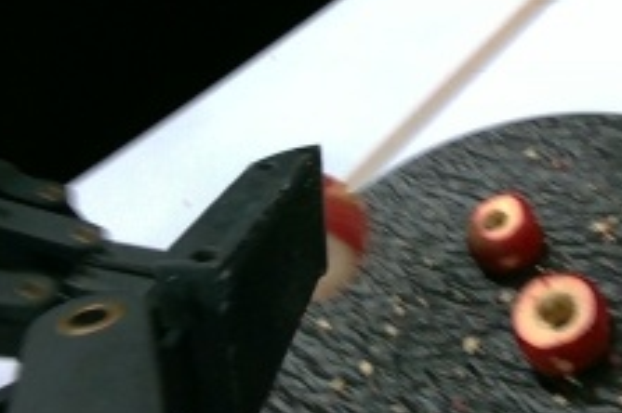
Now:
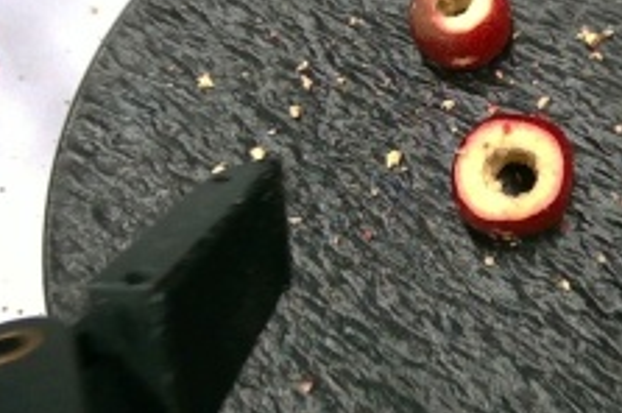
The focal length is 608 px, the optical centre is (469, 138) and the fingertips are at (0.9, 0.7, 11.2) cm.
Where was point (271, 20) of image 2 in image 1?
[373, 279]
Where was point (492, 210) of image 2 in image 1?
[547, 341]
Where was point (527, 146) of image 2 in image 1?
[563, 290]
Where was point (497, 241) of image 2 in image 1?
[561, 380]
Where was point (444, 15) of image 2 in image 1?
[490, 230]
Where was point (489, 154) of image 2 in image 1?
[536, 303]
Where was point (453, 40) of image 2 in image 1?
[499, 245]
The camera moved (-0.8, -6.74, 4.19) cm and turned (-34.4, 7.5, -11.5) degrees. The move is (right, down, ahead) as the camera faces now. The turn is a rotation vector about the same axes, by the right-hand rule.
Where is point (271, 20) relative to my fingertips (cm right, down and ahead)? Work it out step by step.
In image 1: (373, 279)
Lens distortion: small
With the camera's turn undone = (373, 279) rotated by (34.4, -7.5, 11.5) degrees = (290, -133)
Disparity in y = -133 - 20 = -153 px
Pixels from centre = -133 - 138 = -271 px
Depth = (focal length * move down - pixels from centre * move ahead) / disparity = (608 * (-6.74) - (-271) * 4.19) / (-153) = (-4097.92 - (-1135.49)) / (-153) = -2962.43 / (-153) = 19.4 cm
Right of the camera = (x - centre x) * depth / focal length = (271 - 469) * 19.4 / 608 = -6.3 cm
Down from the camera = (y - centre y) * depth / focal length = (20 - 138) * 19.4 / 608 = -3.8 cm
Offset = (right, down, depth) - fingertips = (-6.3, -3.8, 19.4) - (0.9, 0.7, 11.2) = (-7.2, -4.5, 8.2) cm
Would the fingertips close on that exact spot? no
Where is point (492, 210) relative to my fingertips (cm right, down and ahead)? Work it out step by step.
In image 1: (547, 341)
Lens distortion: small
With the camera's turn undone = (547, 341) rotated by (34.4, -7.5, 11.5) degrees = (461, -31)
Disparity in y = -31 - 210 = -241 px
Pixels from centre = -31 - 138 = -169 px
Depth = (focal length * move down - pixels from centre * move ahead) / disparity = (608 * (-6.74) - (-169) * 4.19) / (-241) = (-4097.92 - (-708.11)) / (-241) = -3389.81 / (-241) = 14.1 cm
Right of the camera = (x - centre x) * depth / focal length = (492 - 469) * 14.1 / 608 = 0.5 cm
Down from the camera = (y - centre y) * depth / focal length = (210 - 138) * 14.1 / 608 = 1.7 cm
Offset = (right, down, depth) - fingertips = (0.5, 1.7, 14.1) - (0.9, 0.7, 11.2) = (-0.4, 1.0, 2.9) cm
Would the fingertips close on that exact spot? no
